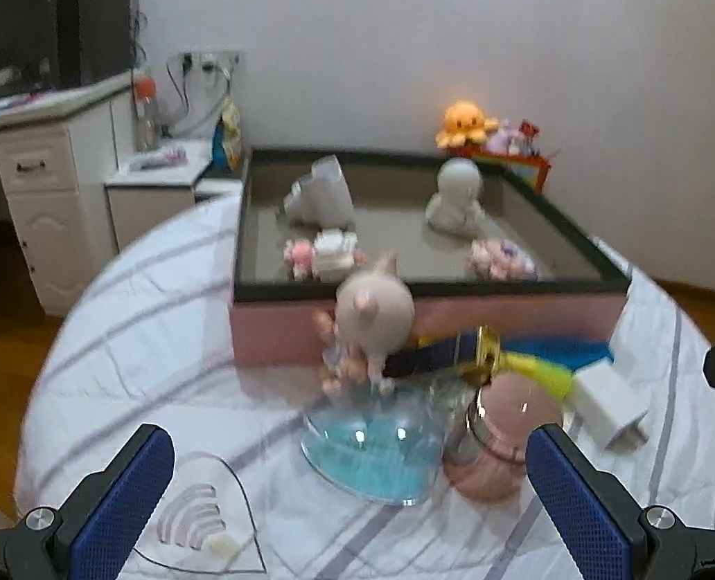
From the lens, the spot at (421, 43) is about 1.24 metres away.
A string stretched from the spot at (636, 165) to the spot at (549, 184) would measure 0.44 metres.
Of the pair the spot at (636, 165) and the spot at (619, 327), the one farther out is the spot at (636, 165).
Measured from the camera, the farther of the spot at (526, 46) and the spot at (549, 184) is the spot at (549, 184).
